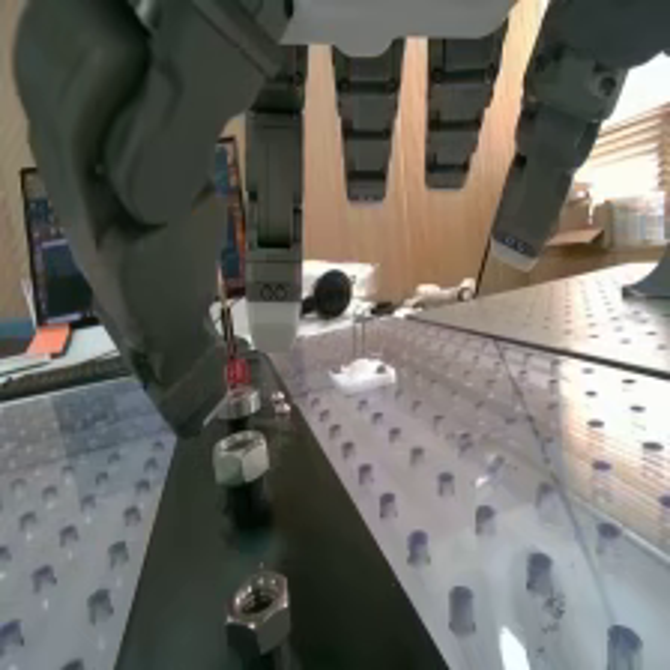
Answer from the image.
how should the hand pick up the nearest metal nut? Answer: pinch it gently across two opposite flat sides and lift it straight up.
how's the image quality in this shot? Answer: it's a bit soft and low-res, with bright glare coming in on the right side.
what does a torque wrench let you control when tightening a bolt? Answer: how much torque is applied
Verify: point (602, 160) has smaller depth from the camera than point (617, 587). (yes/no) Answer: No
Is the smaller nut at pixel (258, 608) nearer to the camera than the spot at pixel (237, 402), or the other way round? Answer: The smaller nut is nearer the lens.
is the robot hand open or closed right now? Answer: partly closed, other fingers extended
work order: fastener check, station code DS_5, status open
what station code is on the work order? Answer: DS_5
